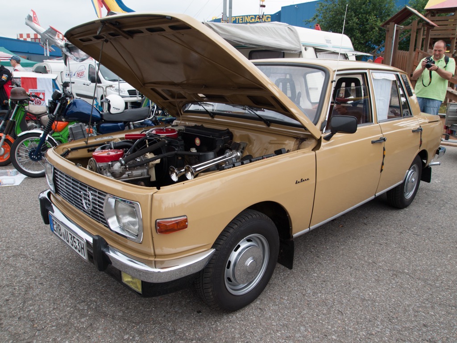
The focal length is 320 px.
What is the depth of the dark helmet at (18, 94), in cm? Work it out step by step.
Endpoints: (9, 97), (28, 97)
Real span ≈ 34.8 cm
Span in pixels = 28 - 9 = 19 px
Distance from the camera = focal length · real span / span in pixels = 320 · 34.8 / 19 = 586.1 cm
